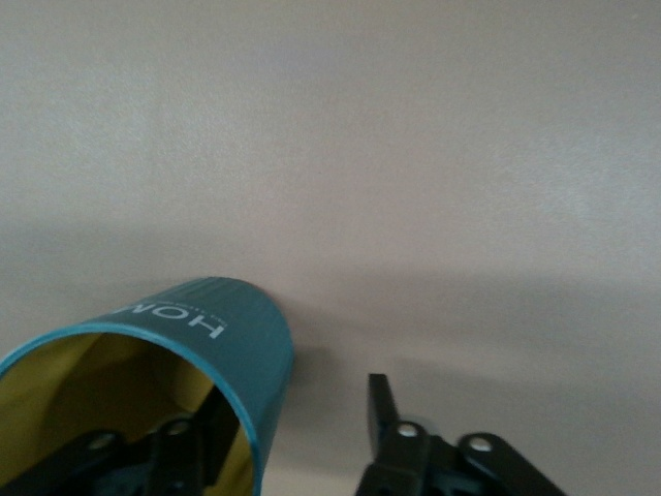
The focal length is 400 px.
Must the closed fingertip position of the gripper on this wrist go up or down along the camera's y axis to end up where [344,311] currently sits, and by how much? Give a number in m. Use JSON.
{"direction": "up", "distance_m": 0.029}

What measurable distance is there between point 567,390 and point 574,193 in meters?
0.098

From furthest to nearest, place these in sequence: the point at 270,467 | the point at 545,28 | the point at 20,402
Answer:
1. the point at 270,467
2. the point at 545,28
3. the point at 20,402

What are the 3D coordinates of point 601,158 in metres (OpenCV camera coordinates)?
(0.128, -0.043, 0.188)

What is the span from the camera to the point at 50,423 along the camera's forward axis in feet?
0.446

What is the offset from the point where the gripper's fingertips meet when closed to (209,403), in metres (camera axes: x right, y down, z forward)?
(-0.031, -0.008, -0.031)

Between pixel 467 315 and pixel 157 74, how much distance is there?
190 millimetres

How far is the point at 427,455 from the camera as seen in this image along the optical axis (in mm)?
105

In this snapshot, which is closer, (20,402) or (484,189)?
(20,402)

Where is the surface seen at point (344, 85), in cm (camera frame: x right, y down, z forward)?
(0.5, -7.8, 18.8)

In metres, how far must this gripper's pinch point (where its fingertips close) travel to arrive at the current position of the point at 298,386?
0.040

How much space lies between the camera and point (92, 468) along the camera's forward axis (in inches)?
3.87

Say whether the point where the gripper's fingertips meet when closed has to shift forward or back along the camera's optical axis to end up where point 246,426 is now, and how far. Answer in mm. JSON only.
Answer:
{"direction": "back", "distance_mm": 54}

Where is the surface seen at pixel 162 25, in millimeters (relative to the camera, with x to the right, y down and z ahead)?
(-81, -106, 188)

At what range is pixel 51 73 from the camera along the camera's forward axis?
191mm

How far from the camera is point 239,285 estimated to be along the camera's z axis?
0.189m

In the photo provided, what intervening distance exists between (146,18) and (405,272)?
6.82 inches

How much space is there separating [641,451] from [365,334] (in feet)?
0.502

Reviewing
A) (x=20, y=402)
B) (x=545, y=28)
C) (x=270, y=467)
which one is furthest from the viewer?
(x=270, y=467)

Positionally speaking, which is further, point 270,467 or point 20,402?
point 270,467

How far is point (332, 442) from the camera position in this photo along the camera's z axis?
0.204 metres

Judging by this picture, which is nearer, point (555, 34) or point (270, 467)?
point (555, 34)

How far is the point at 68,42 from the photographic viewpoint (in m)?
0.189

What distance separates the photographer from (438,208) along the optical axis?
19.2 centimetres

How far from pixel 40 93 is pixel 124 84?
0.042 metres

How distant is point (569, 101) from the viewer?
0.186 m

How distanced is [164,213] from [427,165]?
129mm
